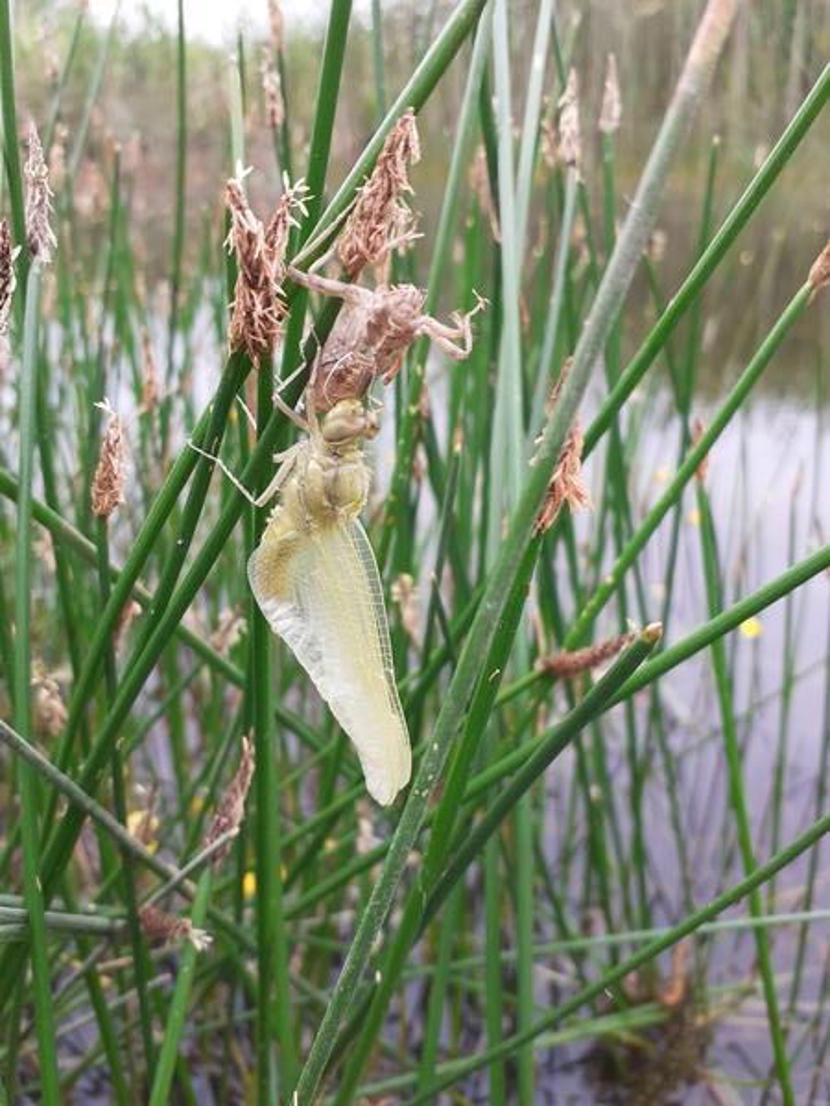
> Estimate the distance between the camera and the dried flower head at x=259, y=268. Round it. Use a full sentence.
The camera sees the dried flower head at x=259, y=268 at a depth of 17 cm.
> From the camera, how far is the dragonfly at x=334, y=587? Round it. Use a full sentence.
From the viewpoint of this photo, the dragonfly at x=334, y=587 is 21 cm away.
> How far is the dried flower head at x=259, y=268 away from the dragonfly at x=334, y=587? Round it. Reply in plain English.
Straight-line distance, the dried flower head at x=259, y=268 to the dragonfly at x=334, y=587: 6 cm.
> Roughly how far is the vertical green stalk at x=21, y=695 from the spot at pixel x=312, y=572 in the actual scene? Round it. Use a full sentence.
Measured point to point, the vertical green stalk at x=21, y=695 and the spot at pixel x=312, y=572 are 4 cm apart.
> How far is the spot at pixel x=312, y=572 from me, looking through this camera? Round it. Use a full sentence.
Relative to the camera, the spot at pixel x=312, y=572 sits at a depth of 21 cm.
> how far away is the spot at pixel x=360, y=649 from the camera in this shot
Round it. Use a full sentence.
Looking through the camera, the spot at pixel x=360, y=649 is about 21 cm away.
